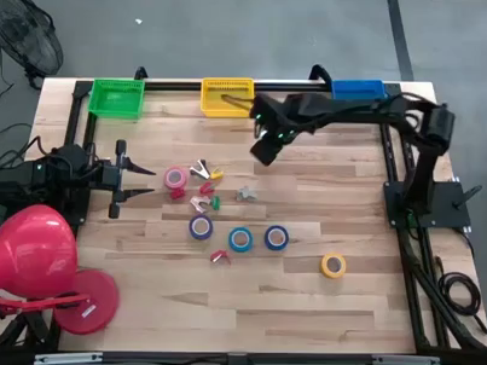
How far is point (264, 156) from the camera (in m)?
0.952
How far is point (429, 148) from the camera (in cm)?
70.7
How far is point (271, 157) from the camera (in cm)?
95.6
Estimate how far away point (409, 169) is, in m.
0.925
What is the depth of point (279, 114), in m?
0.857
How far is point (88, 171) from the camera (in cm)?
86.9
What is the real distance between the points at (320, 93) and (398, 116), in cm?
16.8
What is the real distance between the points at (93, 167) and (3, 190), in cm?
22.3
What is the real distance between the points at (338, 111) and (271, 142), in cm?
24.2
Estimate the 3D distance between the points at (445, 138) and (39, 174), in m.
0.818
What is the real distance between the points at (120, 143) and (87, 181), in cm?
11.2
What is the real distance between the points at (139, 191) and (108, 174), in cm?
10.3
